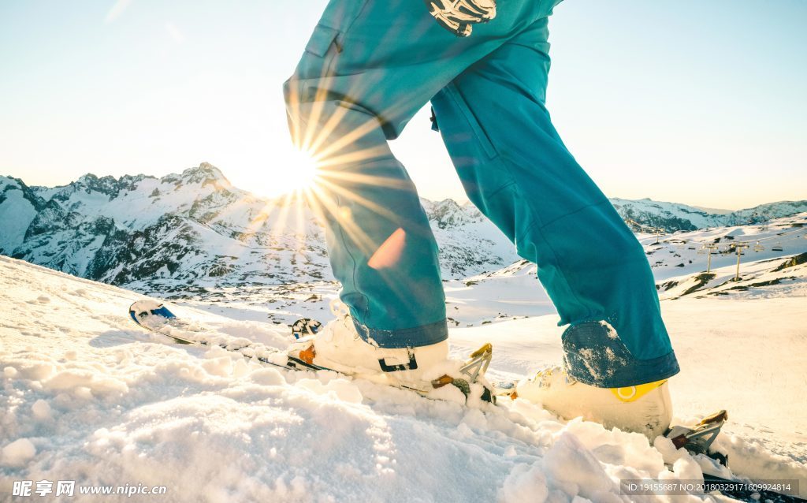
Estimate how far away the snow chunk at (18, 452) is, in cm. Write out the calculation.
Endpoints: (0, 463), (36, 446)
Physical size ≈ 5.6 cm
Size in pixels = √((36 - 0)² + (463 - 446)²) = 40 px
Focal length ≈ 390 px
Depth = focal length × physical size / size in pixels = 390 × 5.6 / 40 = 54.6 cm
